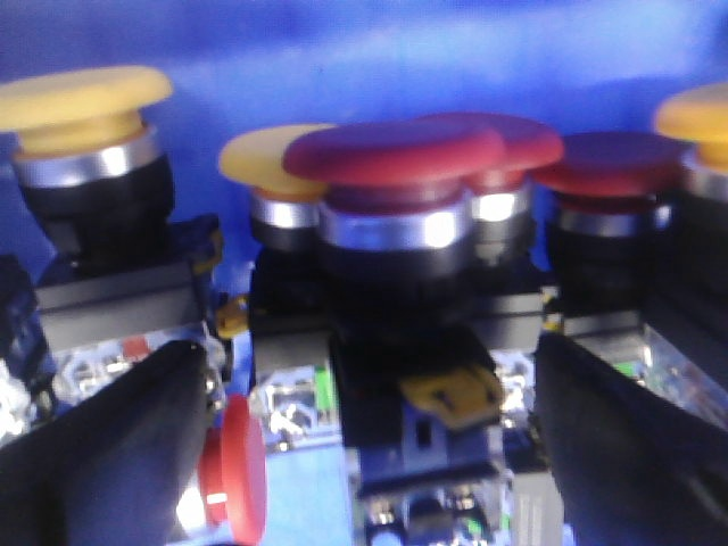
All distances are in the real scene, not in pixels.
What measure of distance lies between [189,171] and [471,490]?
0.09 metres

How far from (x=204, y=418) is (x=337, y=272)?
4.0 centimetres

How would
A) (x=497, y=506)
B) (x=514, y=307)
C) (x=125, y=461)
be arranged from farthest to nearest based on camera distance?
(x=514, y=307)
(x=497, y=506)
(x=125, y=461)

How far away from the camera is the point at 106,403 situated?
8.2cm

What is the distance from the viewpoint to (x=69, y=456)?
0.226 feet

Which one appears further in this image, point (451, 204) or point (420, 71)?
point (420, 71)

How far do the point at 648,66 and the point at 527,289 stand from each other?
70mm

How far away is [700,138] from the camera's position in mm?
101

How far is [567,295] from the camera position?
0.13 meters

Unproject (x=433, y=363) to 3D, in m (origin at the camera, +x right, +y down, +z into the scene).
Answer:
(0.012, 0.019, 0.094)

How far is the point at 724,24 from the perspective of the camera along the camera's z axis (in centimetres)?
14.1

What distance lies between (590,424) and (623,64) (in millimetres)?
97

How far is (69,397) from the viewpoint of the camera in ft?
0.37

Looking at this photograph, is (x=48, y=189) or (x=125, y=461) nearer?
(x=125, y=461)

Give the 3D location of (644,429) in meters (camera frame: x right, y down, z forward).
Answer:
(0.037, 0.024, 0.075)

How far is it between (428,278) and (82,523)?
5.7 cm

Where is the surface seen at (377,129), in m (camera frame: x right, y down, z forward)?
(0.002, -0.020, 0.094)

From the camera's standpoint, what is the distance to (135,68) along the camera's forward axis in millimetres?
110

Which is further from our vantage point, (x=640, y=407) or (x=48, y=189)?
(x=48, y=189)

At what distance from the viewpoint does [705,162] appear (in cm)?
10.6

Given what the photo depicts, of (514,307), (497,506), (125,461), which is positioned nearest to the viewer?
(125,461)

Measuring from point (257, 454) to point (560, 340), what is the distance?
0.08 metres

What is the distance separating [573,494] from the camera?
94mm
